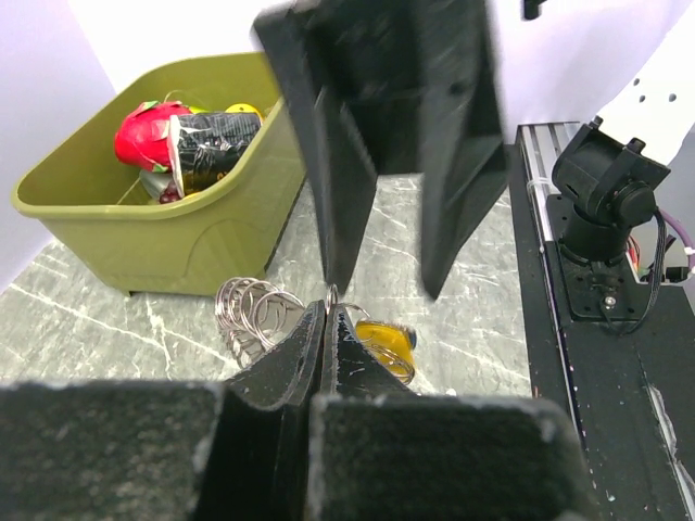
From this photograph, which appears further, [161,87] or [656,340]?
[161,87]

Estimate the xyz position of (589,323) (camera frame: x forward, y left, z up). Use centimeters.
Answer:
(42.9, -24.7, -6.2)

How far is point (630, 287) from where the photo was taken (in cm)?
44.2

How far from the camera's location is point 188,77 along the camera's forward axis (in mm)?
688

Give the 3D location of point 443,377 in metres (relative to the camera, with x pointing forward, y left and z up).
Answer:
(0.418, -0.096, -0.112)

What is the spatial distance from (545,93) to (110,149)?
25.78 inches

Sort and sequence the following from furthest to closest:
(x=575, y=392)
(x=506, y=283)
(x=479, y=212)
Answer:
(x=506, y=283) → (x=575, y=392) → (x=479, y=212)

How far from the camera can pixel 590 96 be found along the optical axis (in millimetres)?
652

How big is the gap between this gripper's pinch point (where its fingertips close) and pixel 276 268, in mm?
417

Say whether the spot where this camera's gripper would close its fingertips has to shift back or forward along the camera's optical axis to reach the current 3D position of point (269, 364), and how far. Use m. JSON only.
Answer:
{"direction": "back", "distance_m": 0.059}

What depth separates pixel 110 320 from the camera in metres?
0.539

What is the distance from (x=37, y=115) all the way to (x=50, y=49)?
107 mm

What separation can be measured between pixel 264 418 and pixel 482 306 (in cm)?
45.6

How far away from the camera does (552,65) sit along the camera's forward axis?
2.054 ft

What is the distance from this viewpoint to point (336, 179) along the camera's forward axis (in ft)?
0.618

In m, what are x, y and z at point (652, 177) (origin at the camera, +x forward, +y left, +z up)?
(0.377, -0.274, 0.077)

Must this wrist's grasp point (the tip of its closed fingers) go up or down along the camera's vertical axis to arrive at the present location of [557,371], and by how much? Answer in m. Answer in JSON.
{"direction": "down", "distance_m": 0.088}

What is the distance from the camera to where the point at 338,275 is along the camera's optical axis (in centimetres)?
19.1

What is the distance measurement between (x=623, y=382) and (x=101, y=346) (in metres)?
0.565

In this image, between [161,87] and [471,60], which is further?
[161,87]

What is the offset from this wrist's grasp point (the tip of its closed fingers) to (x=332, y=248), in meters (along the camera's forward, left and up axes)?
(0.039, 0.000, 0.024)

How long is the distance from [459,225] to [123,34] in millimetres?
756

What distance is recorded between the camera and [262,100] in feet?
2.271

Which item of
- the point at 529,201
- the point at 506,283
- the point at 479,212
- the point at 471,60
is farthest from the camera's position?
the point at 529,201

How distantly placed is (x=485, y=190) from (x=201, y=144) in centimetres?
37.3

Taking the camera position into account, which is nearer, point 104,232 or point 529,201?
point 104,232

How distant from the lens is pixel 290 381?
8.2 centimetres
